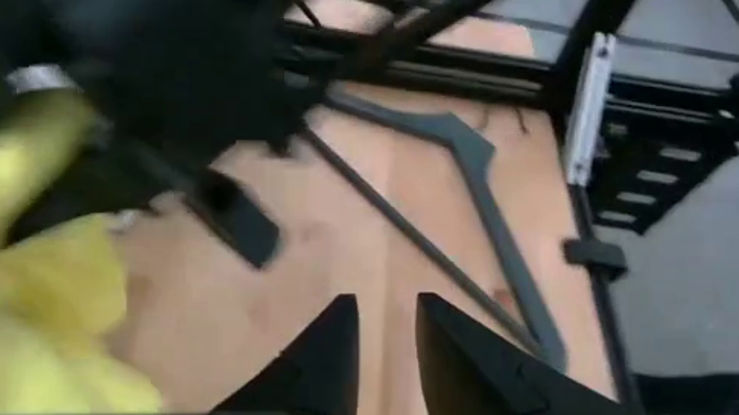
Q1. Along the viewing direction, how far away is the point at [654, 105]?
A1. About 0.613m.

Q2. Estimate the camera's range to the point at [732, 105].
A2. About 0.617m.

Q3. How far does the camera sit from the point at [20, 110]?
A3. About 0.138m.

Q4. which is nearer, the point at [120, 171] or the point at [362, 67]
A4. The point at [120, 171].

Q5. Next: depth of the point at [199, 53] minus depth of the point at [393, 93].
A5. About -0.448m.

